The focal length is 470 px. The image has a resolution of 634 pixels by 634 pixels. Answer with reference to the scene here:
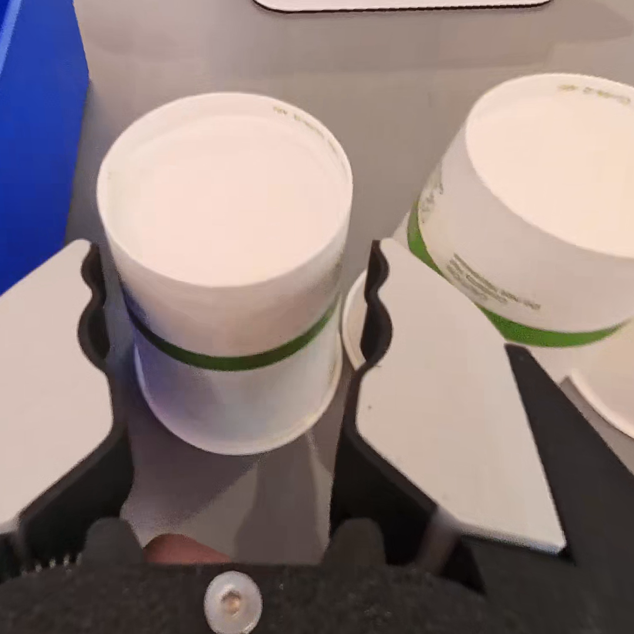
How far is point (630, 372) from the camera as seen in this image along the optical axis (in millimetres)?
199

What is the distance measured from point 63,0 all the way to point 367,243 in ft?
0.648

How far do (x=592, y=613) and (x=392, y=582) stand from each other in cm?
2.3

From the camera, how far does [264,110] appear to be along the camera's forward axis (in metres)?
0.124

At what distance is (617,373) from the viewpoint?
0.667ft

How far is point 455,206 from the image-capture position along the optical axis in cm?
13.1

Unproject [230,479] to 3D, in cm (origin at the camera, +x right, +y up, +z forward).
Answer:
(-3.5, -6.1, 18.5)

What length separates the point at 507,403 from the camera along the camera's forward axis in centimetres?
8.4

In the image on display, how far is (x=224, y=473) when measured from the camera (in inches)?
7.30

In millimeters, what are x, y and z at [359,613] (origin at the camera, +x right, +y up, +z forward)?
(4, -30, 53)

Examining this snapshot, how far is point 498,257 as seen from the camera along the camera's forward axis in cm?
12.6

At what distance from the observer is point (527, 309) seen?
134 mm

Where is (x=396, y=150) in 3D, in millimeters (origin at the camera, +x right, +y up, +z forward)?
(42, 97, 271)

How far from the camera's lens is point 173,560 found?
164 millimetres
